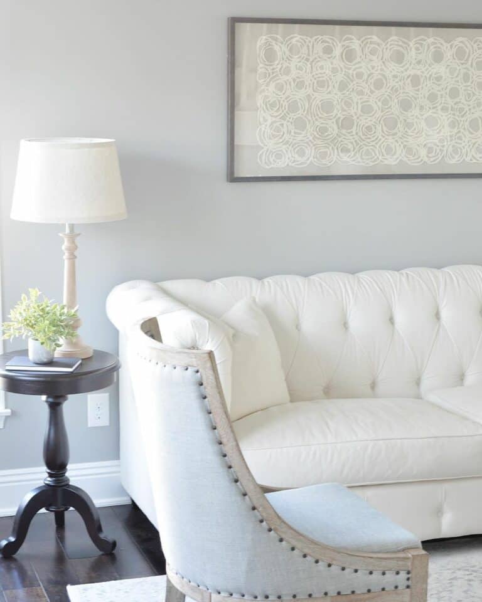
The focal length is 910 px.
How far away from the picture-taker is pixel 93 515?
118 inches

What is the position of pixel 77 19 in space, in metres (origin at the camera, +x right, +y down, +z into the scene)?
(-0.58, -1.01, 3.24)

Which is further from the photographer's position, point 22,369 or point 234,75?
point 234,75

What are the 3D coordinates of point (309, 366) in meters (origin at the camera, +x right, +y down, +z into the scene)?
(0.25, 0.24, 3.35)

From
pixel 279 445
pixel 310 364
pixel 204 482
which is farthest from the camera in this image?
pixel 310 364

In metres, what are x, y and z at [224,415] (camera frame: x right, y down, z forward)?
(-0.03, 0.22, 1.77)

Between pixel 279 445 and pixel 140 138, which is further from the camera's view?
pixel 140 138

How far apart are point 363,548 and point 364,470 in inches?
33.9

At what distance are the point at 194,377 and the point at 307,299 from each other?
1.71 metres

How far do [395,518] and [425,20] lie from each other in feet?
6.48

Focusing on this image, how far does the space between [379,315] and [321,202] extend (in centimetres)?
52

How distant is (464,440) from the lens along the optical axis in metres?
2.93

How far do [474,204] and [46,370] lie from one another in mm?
1975

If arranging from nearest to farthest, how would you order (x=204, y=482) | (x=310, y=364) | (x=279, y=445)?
(x=204, y=482), (x=279, y=445), (x=310, y=364)

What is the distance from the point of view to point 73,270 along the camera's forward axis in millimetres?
3053

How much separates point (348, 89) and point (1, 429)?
1863 mm

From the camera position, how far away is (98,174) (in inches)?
114

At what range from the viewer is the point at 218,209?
3510 mm

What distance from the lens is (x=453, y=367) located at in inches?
138

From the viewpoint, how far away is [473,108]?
12.2 ft

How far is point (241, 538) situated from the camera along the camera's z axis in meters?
1.82

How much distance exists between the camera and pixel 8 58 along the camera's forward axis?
10.4ft

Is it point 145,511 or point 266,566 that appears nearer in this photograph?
point 266,566
